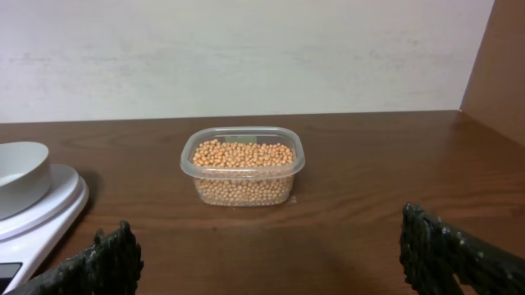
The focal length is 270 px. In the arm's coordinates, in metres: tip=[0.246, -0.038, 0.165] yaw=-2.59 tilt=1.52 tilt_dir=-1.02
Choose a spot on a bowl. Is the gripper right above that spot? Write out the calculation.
Bowl: at (25, 162)
Where the gripper would land: below the picture
Gap right in the picture ≈ -0.321 m
Gap up in the picture ≈ 0.238 m
Picture right, in the arm's axes = (cos(yaw), sin(yaw)) = (cos(-2.59), sin(-2.59)) = (-0.852, -0.524)
Picture up, in the arm's axes = (-sin(yaw), cos(yaw)) = (0.524, -0.852)
Move = gap right * picture right + gap up * picture up = -0.321 * (-0.852, -0.524) + 0.238 * (0.524, -0.852) = (0.398, -0.035) m
Goal = tip + move = (0.246, -0.038) + (0.398, -0.035) = (0.644, -0.073) m
Distance to move = sqrt(0.398^2 + (-0.035)^2) = 0.400 m
Lined up (within 0.02 m)? 0.400 >= 0.02, so no
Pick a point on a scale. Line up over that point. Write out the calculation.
Scale: at (34, 229)
Where the gripper would land: below the picture
Gap right in the picture ≈ -0.255 m
Gap up in the picture ≈ 0.151 m
Picture right, in the arm's axes = (cos(yaw), sin(yaw)) = (cos(-2.59), sin(-2.59)) = (-0.852, -0.524)
Picture up, in the arm's axes = (-sin(yaw), cos(yaw)) = (0.524, -0.852)
Move = gap right * picture right + gap up * picture up = -0.255 * (-0.852, -0.524) + 0.151 * (0.524, -0.852) = (0.296, 0.005) m
Goal = tip + move = (0.246, -0.038) + (0.296, 0.005) = (0.542, -0.033) m
Distance to move = sqrt(0.296^2 + 0.005^2) = 0.296 m
Lined up to begin with (within 0.02 m)? 0.296 >= 0.02, so no
